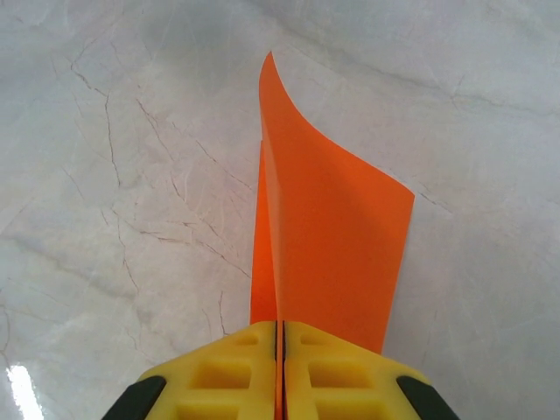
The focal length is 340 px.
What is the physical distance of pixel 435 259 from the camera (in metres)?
0.146

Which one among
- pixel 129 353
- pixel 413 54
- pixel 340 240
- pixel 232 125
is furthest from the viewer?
pixel 413 54

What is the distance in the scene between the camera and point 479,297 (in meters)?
0.138

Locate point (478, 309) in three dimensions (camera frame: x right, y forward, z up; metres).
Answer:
(0.081, 0.136, -0.039)

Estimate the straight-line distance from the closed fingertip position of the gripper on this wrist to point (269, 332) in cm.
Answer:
1.3

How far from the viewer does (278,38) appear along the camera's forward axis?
213 mm

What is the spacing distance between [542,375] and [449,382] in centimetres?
3.5

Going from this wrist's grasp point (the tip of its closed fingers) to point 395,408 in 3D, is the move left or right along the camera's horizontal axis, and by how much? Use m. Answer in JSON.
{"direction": "right", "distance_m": 0.017}

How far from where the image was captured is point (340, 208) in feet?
0.509

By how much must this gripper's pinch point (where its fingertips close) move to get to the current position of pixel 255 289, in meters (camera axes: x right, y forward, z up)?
(-0.010, 0.045, 0.004)

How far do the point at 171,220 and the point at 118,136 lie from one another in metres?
0.058

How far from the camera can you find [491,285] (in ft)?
0.461

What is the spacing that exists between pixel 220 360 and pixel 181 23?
0.710 feet

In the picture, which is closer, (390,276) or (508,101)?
(390,276)

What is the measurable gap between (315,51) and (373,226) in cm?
11.9

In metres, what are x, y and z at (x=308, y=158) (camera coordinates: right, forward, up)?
(0.016, 0.168, 0.026)

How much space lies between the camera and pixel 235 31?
0.704ft

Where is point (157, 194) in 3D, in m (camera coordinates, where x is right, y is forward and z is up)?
(-0.054, 0.157, 0.008)

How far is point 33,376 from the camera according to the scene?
12.1 centimetres

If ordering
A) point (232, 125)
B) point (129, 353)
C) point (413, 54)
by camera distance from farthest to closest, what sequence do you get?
point (413, 54) > point (232, 125) > point (129, 353)

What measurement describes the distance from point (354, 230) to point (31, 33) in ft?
0.741

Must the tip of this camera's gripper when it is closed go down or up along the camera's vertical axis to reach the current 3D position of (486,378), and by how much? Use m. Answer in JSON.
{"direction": "down", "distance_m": 0.026}

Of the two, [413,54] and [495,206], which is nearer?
[495,206]

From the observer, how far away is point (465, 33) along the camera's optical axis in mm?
219

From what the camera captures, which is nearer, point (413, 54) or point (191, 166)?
point (191, 166)

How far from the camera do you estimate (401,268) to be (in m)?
0.143

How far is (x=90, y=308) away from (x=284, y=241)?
81 millimetres
